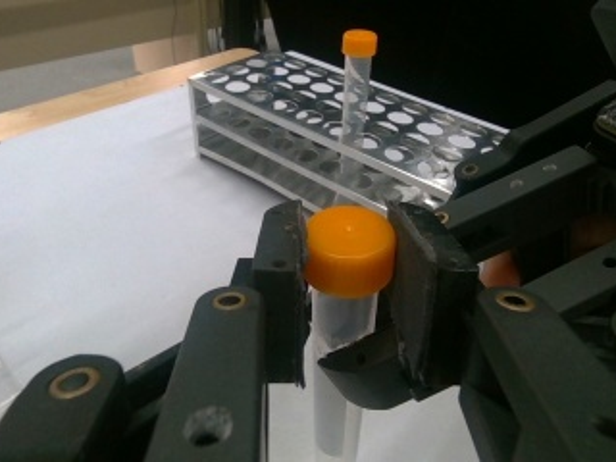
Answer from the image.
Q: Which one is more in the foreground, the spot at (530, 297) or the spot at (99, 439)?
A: It looks like the spot at (99, 439) is nearer.
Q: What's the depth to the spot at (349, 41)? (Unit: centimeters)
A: 25.5 centimetres or so.
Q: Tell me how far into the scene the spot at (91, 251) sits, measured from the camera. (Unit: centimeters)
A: Around 27.6 centimetres.
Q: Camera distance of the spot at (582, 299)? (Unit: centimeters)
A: Roughly 9.7 centimetres.
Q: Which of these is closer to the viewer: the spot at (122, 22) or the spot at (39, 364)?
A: The spot at (39, 364) is closer.
